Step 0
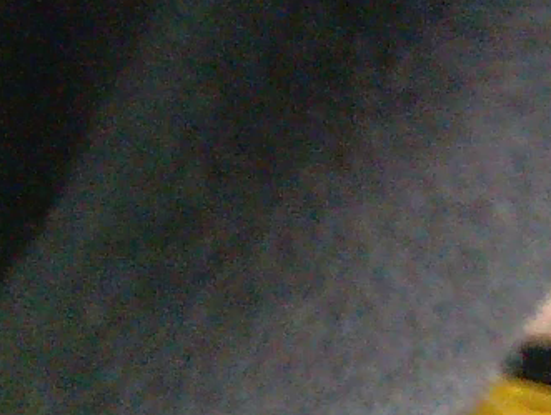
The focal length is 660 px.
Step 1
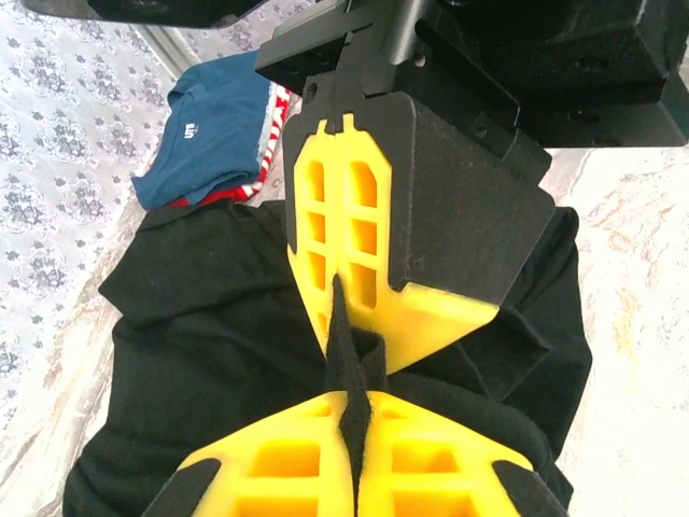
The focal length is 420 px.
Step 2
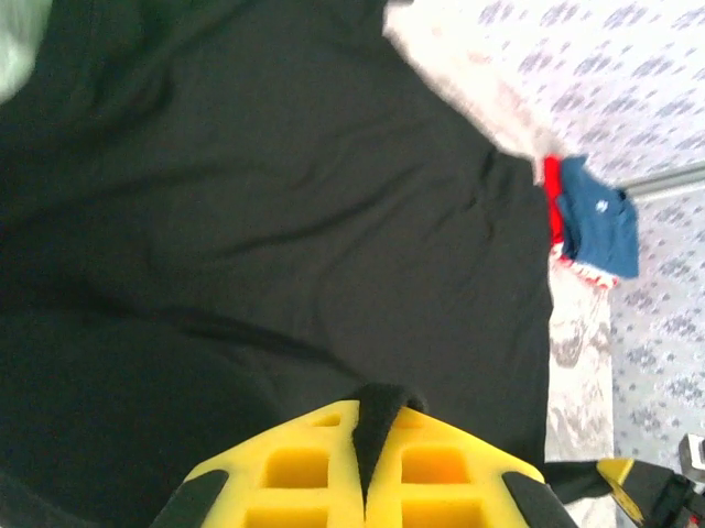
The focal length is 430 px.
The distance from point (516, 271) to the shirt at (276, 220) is 38.8 centimetres.
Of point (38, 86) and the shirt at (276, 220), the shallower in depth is point (38, 86).
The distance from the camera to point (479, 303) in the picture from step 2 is 53.6 centimetres.
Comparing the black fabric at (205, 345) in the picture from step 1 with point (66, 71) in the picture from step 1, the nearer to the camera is the black fabric at (205, 345) in the picture from step 1.
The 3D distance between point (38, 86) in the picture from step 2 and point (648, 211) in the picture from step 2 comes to 103.5 centimetres.
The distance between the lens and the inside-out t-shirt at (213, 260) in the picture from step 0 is 6.1 centimetres.
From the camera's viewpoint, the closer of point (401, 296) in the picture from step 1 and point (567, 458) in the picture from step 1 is point (401, 296) in the picture from step 1.
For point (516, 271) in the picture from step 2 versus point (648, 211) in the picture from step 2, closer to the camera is point (516, 271) in the picture from step 2.
